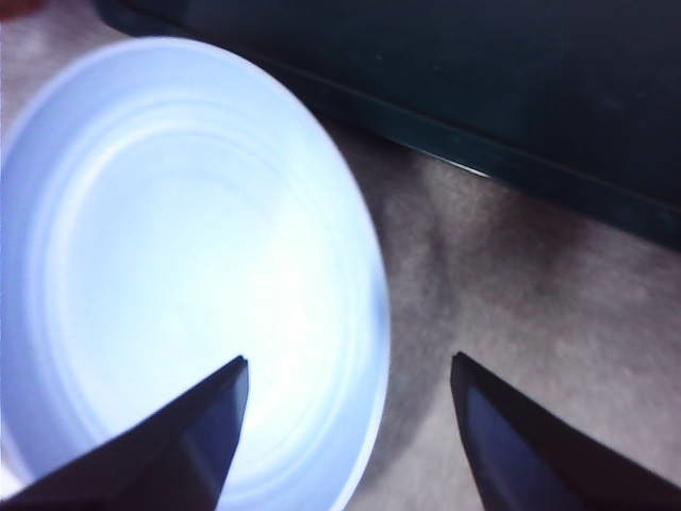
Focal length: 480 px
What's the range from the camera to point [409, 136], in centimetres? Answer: 15.3
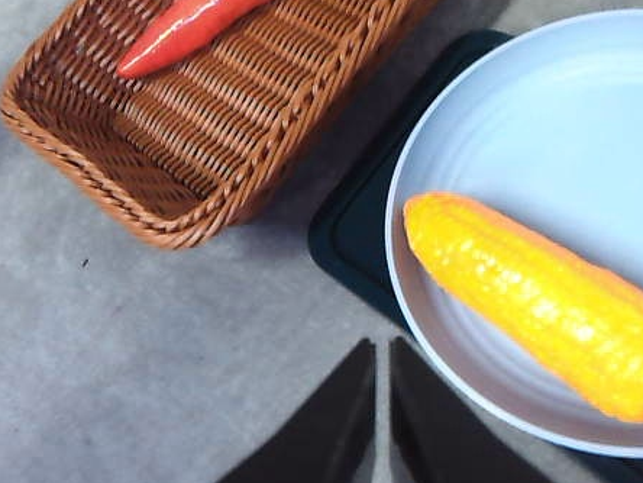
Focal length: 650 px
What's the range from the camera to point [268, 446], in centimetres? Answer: 8.4
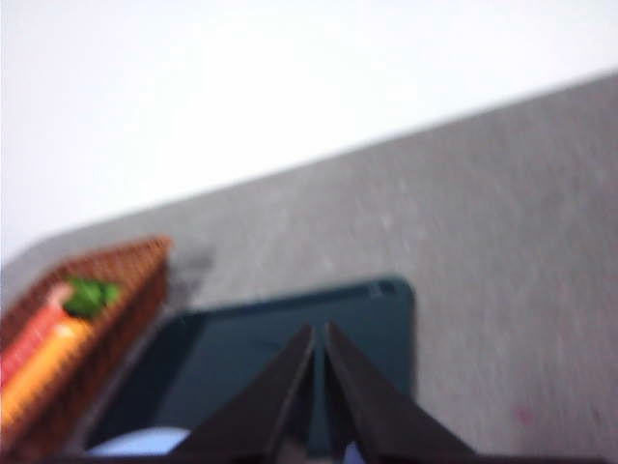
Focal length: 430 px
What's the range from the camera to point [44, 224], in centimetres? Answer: 91.4
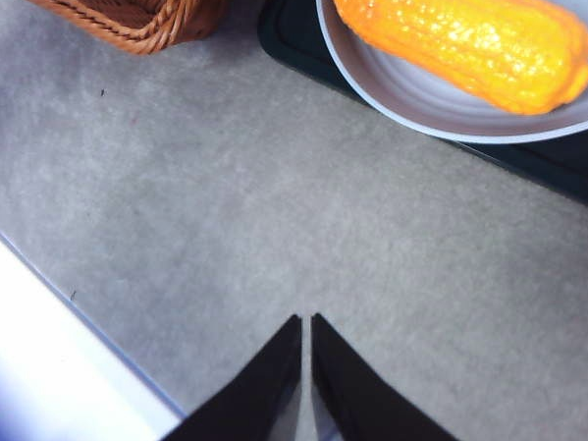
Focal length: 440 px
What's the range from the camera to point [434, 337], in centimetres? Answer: 22.9
